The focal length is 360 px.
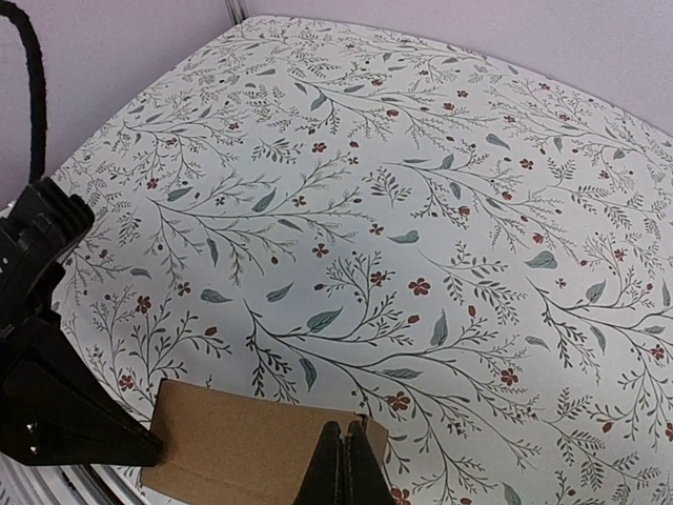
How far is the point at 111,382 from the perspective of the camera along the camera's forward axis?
0.876 feet

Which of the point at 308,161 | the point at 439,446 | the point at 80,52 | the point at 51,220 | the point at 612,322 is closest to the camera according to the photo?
the point at 51,220

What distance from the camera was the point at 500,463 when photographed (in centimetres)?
21.1

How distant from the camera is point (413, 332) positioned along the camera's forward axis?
0.894ft

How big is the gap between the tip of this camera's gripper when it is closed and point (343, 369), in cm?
17.3

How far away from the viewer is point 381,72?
0.47 m

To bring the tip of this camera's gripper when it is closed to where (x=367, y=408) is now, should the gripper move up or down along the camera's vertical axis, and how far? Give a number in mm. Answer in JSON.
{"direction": "down", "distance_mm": 63}

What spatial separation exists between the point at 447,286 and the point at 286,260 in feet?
0.47

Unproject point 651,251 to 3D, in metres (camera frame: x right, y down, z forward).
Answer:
(0.335, 0.002, 0.281)

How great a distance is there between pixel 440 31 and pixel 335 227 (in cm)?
42.1

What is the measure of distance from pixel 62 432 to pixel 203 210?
273 mm

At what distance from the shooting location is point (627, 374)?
0.23 meters

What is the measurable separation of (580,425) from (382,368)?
0.17 meters

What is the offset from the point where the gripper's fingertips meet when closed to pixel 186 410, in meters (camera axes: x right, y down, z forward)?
(-0.076, 0.027, 0.061)

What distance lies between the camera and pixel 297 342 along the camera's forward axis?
0.911ft

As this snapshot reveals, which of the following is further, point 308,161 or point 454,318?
point 308,161

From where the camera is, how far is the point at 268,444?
0.466ft

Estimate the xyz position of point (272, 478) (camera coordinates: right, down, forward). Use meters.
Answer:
(-0.028, 0.099, 0.133)

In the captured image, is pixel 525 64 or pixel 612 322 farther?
pixel 525 64

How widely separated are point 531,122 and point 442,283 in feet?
0.88

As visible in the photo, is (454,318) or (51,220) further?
(454,318)

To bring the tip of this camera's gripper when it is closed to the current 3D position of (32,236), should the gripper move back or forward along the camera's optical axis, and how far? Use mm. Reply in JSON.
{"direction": "back", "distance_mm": 17}

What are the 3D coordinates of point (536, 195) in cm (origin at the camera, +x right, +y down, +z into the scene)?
(20.7, -5.7, 33.2)

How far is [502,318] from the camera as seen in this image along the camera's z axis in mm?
270

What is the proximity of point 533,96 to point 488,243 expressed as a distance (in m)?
0.28

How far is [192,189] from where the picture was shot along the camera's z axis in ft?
1.24

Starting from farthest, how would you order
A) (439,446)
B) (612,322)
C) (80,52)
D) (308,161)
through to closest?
(80,52) → (308,161) → (612,322) → (439,446)
